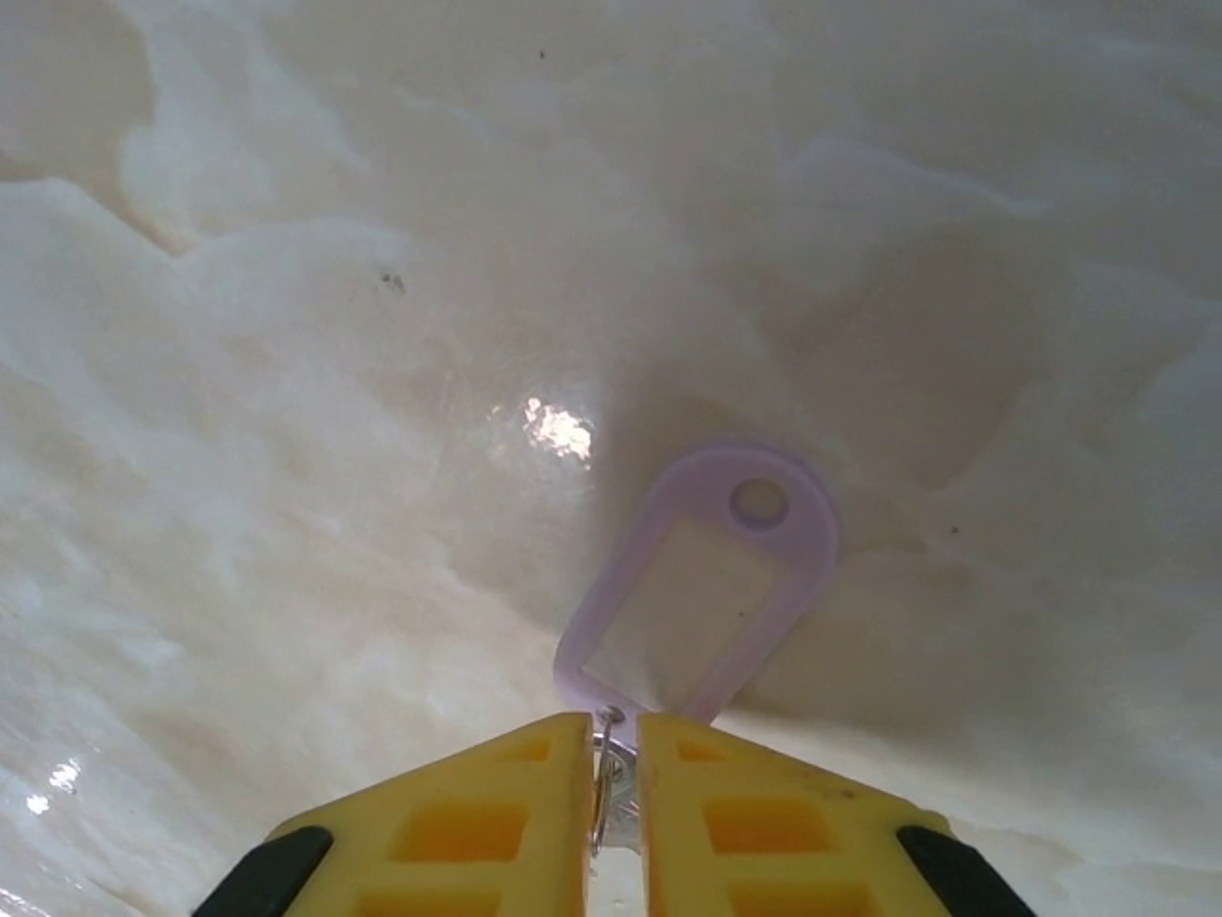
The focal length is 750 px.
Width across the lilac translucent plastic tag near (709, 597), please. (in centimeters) 2.3cm
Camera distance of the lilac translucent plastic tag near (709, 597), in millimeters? 91mm
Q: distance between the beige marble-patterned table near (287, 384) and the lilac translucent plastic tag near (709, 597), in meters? 0.060m
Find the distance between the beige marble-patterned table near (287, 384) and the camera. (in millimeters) 96mm
